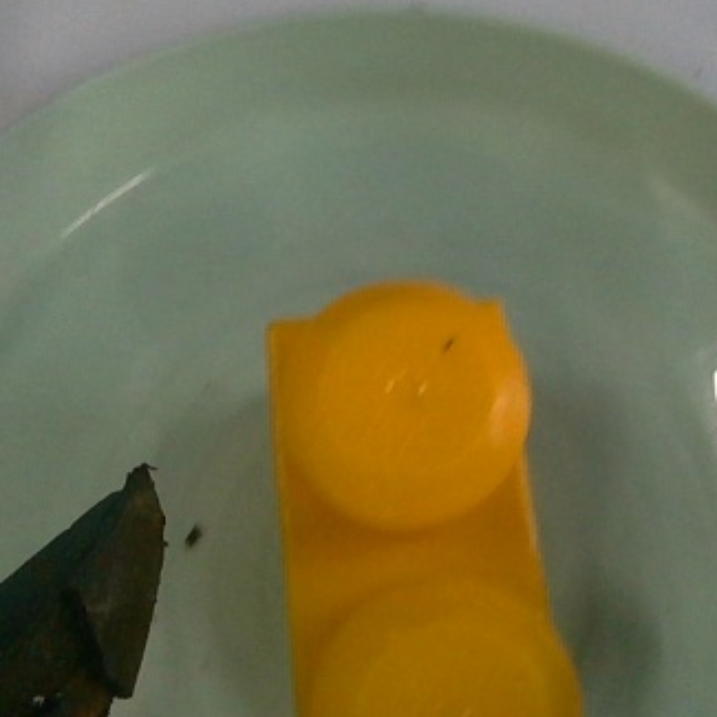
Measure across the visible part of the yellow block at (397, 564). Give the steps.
Real span ≈ 2.7 cm
Opposite edges: (284, 575), (539, 551)
Apparent span = √((539 - 284)² + (575 - 551)²) = 256 px
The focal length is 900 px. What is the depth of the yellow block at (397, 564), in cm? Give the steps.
Depth = focal length × real span / apparent span = 900 × 2.7 / 256 = 9.5 cm
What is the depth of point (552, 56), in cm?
15.6
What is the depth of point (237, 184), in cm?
14.8
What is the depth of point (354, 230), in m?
0.150
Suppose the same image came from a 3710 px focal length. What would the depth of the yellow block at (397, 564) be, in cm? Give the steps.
Depth = focal length × real span / apparent span = 3710 × 2.7 / 256 = 39.1 cm
